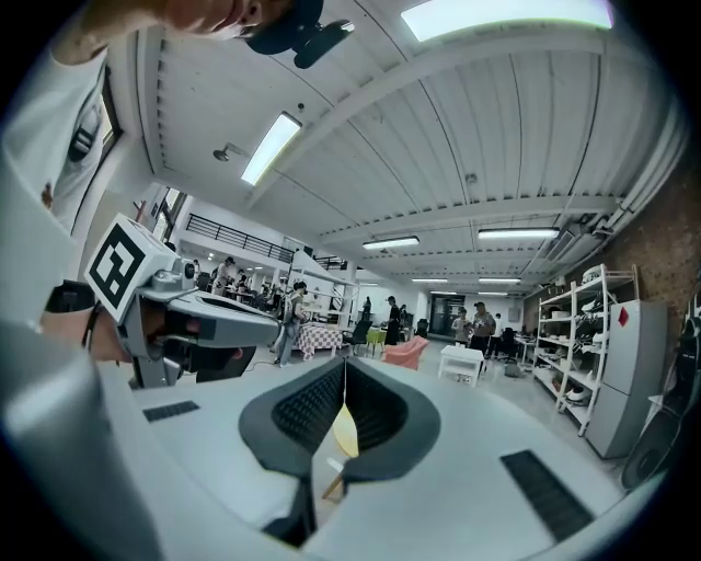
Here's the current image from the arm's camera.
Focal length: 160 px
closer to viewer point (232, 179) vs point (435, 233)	point (232, 179)
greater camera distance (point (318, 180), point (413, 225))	point (413, 225)
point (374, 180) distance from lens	200 centimetres
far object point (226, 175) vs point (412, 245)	point (412, 245)
